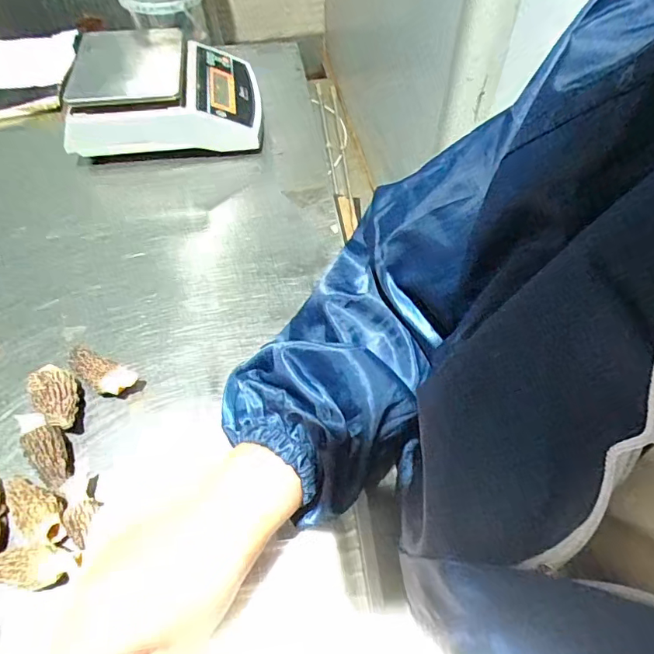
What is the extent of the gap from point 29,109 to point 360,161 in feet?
3.960

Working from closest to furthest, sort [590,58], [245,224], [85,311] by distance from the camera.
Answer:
[590,58]
[85,311]
[245,224]

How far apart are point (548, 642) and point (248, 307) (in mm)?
402

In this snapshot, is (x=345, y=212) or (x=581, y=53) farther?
(x=345, y=212)

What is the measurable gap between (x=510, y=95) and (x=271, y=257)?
63.5 cm

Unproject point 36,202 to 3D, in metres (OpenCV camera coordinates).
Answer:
(-0.373, -0.160, 0.620)

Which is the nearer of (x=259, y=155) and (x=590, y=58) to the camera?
(x=590, y=58)

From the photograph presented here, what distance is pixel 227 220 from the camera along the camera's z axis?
0.589 meters

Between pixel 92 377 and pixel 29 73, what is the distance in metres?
0.666

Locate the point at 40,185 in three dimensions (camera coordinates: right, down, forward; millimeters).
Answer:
(-376, -186, 635)

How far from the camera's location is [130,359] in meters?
0.469

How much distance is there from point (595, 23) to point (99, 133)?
1.915 feet

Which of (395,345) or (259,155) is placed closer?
(395,345)

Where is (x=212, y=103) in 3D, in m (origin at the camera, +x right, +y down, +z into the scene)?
(-0.150, -0.292, 0.633)

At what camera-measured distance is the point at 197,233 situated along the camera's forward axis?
0.580 metres

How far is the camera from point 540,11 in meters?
0.802

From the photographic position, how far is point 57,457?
0.392m

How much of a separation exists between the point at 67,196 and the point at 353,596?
1.854 ft

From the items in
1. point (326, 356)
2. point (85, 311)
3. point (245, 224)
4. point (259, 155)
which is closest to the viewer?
point (326, 356)

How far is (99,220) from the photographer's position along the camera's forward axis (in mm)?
590

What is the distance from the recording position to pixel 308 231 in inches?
22.95

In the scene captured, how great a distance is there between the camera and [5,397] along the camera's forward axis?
453mm

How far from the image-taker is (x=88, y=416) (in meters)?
0.437
